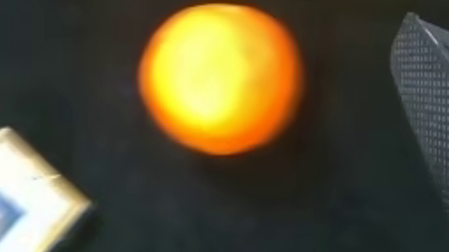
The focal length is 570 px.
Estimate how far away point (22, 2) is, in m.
0.340
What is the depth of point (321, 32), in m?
0.315
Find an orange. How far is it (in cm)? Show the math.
Pixel: (222, 67)
Endpoints: (139, 79), (301, 79)
Apparent size = 301 - 139 = 162 px
Real size ≈ 7.4 cm
Depth = focal length * real size / apparent size = 570 * 7.4 / 162 = 26.0 cm
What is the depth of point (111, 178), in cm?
30.4
